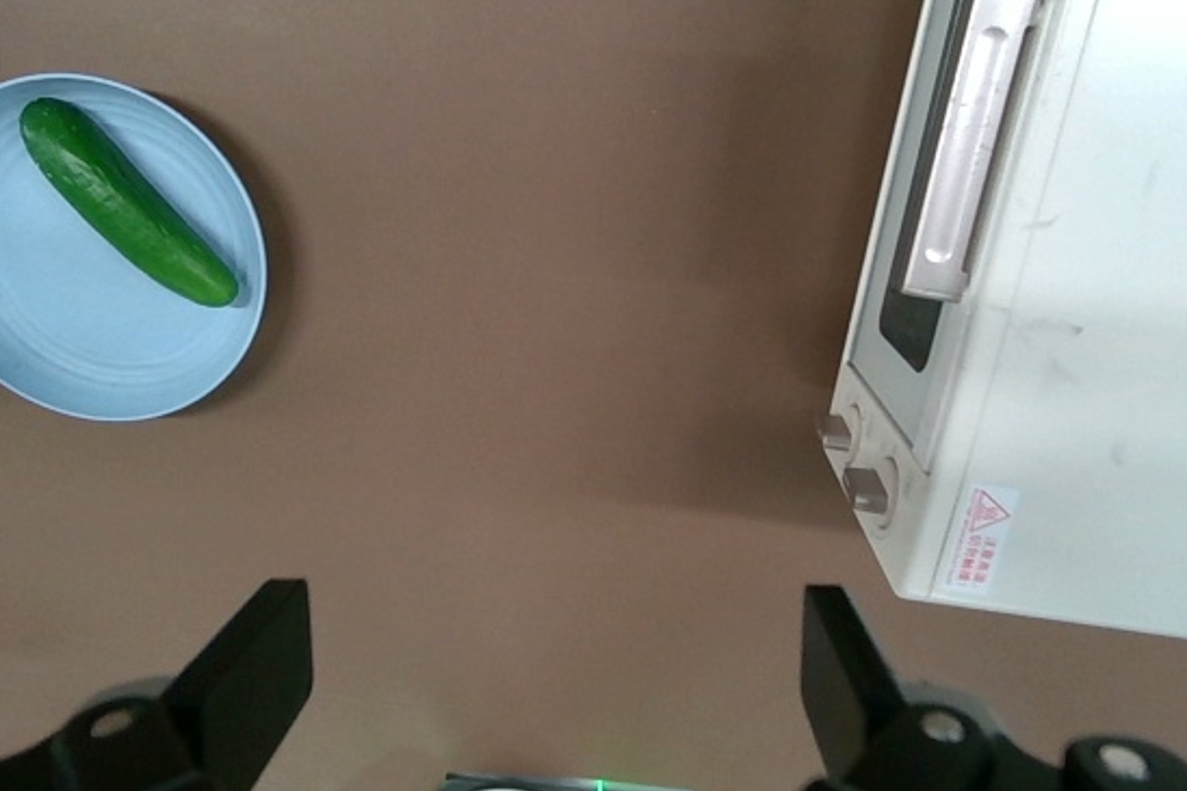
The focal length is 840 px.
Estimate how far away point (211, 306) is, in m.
0.54
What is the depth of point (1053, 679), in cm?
64.1
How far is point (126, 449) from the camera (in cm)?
58.8
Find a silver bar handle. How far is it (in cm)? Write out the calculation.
Position in the image: (969, 135)
Opposite edges: (939, 133), (993, 148)
Size in pixels = √((993 − 939)² + (148 − 133)²) = 56 px
Physical size ≈ 2.3 cm
Depth = focal length × physical size / size in pixels = 840 × 2.3 / 56 = 34.5 cm
